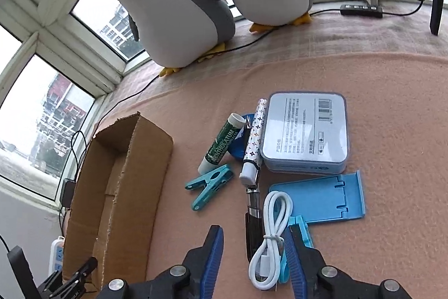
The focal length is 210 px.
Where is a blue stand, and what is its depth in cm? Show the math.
Location: (320, 201)
Edge pixels: (314, 178), (321, 222)
Size in pixels = sqrt((321 - 314)^2 + (222 - 178)^2) = 45 px
Physical size: about 3.6 cm
Depth = focal length * physical size / size in pixels = 210 * 3.6 / 45 = 16.8 cm
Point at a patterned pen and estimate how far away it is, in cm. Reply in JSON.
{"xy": [254, 144], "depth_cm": 16.3}
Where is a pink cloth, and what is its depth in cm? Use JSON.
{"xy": [423, 144], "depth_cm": 13.9}
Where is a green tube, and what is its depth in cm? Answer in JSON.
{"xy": [220, 143], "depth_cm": 19.4}
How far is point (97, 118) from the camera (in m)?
0.497
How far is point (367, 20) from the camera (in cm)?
21.5
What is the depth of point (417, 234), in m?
0.121
